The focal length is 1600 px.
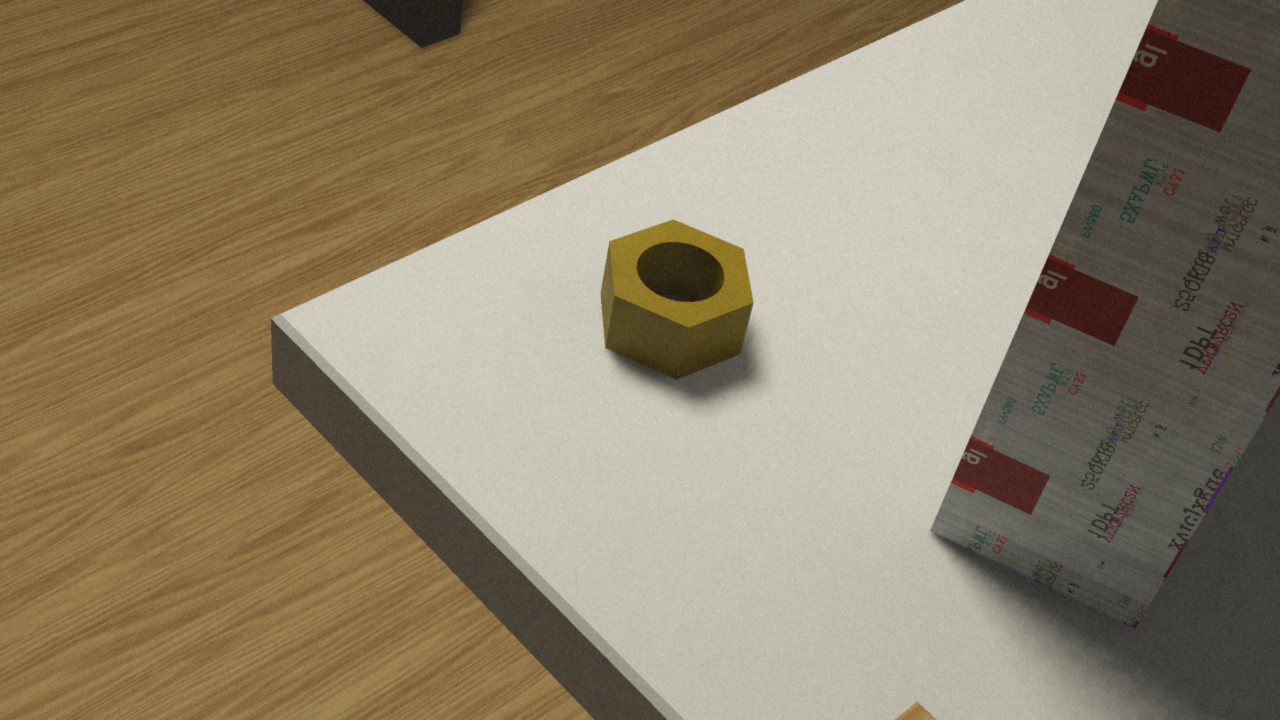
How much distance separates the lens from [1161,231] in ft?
1.087

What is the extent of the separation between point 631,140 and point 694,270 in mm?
1192

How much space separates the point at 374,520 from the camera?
4.077 ft

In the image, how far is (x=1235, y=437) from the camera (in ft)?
1.159

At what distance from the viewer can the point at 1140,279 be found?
34.1 centimetres

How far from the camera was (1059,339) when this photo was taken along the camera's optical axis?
14.16 inches

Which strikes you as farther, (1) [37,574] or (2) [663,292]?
(1) [37,574]

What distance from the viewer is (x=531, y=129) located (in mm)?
1621

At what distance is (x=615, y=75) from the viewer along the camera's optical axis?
5.606 feet

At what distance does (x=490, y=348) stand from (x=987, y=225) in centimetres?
17.2

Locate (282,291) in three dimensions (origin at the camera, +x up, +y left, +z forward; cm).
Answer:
(6.0, 31.4, 140.6)

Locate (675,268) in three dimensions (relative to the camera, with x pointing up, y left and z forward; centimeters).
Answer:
(2.6, -1.0, 45.8)

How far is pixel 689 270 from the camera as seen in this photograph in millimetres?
457

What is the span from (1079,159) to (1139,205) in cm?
22.1

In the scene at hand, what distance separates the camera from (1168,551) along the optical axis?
38.1 centimetres

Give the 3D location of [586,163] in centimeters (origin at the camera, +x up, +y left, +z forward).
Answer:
(19.6, 5.3, 159.5)

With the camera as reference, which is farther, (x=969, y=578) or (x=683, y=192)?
(x=683, y=192)

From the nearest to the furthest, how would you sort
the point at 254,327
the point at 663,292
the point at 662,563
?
the point at 662,563 < the point at 663,292 < the point at 254,327

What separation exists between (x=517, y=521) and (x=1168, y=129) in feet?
0.589

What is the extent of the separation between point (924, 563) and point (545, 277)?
13.7 centimetres

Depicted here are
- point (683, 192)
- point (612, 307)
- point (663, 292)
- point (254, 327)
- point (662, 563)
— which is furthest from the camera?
point (254, 327)

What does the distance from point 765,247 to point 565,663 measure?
0.506 feet
